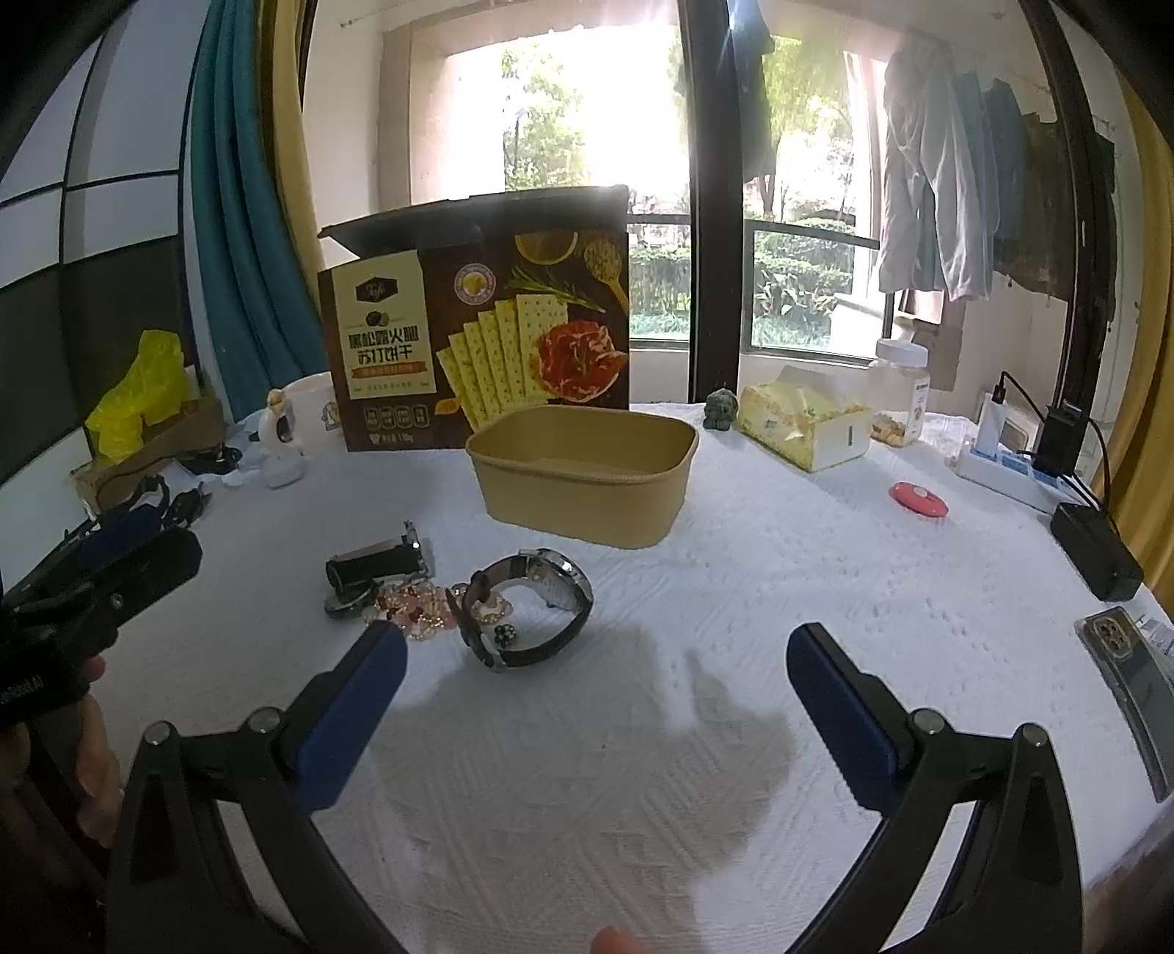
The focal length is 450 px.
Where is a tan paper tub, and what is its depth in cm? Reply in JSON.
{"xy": [580, 492], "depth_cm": 28.4}
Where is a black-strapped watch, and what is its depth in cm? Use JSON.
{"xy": [544, 571], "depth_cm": 23.7}
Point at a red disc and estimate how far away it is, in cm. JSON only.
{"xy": [923, 501], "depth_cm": 30.3}
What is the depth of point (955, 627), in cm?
19.6
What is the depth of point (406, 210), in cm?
33.9
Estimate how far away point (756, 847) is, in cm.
12.1
